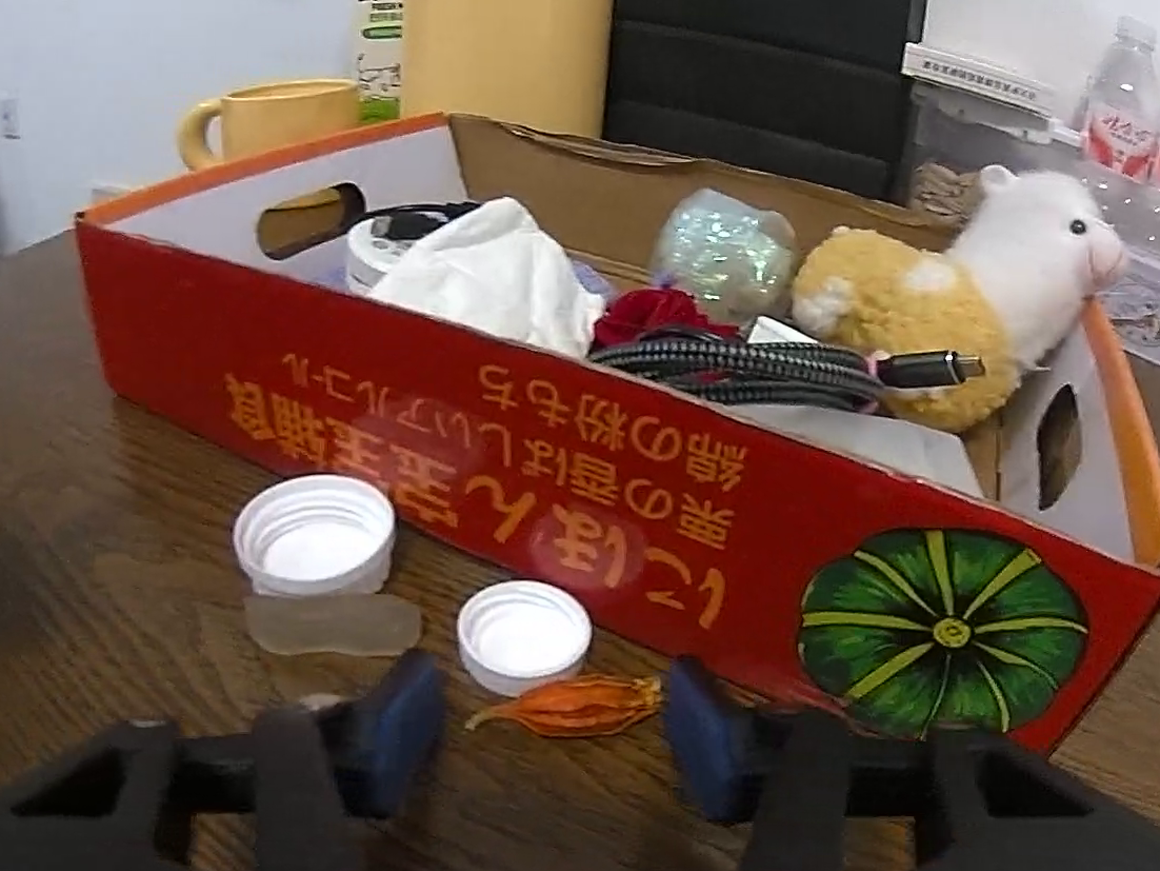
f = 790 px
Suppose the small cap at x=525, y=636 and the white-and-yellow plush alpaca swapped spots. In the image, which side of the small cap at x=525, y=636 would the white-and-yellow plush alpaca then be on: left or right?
Left.

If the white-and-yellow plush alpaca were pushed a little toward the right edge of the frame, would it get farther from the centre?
Yes.

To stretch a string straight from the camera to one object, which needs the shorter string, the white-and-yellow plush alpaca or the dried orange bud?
The dried orange bud.

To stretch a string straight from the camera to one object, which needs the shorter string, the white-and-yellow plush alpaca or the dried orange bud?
The dried orange bud.

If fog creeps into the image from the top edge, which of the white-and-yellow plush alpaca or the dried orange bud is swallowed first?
The white-and-yellow plush alpaca.

